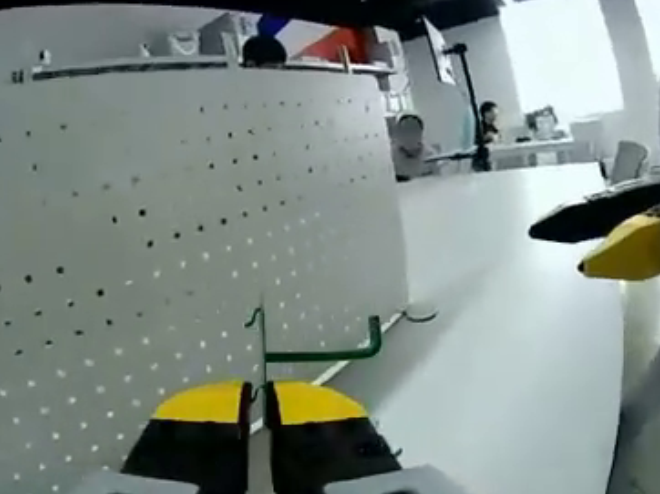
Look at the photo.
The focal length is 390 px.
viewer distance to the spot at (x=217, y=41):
2.608 m.
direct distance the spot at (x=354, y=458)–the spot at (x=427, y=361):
0.430 m.
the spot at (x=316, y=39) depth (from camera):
4.391 m.
